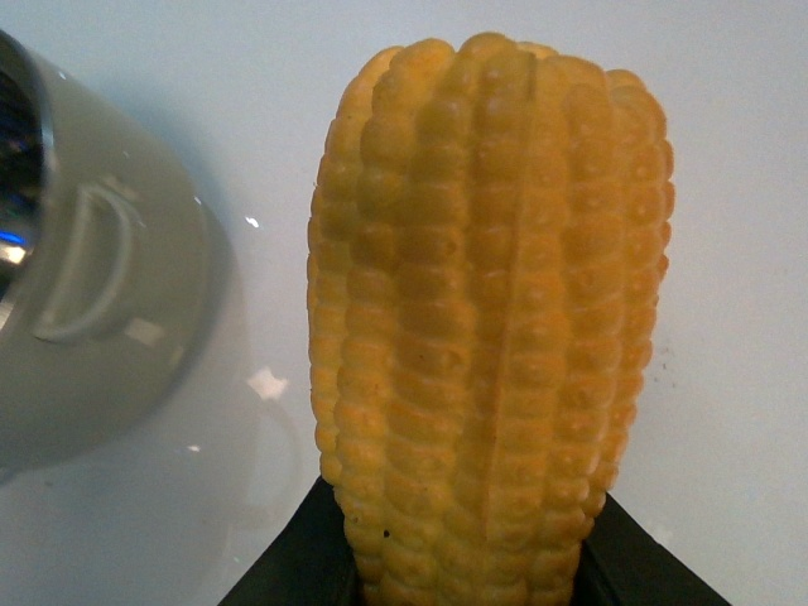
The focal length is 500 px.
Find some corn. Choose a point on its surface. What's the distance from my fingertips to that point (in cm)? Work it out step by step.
Where the fingertips would meet: at (443, 421), depth ≈ 10.0 cm
Corn: at (493, 205), depth ≈ 6.1 cm
Ahead = object depth - fingertip depth = 6.1 - 10.0 = -3.9 cm
Right of the fingertips ≈ 0.3 cm
Down from the fingertips ≈ -3.5 cm
Total distance = √(ahead² + right² + down²) = √((-3.9)² + 0.3² + (-3.5)²) = 5.2 cm
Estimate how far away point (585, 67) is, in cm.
6.4
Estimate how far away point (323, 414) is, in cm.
7.0
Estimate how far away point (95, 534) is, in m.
0.33
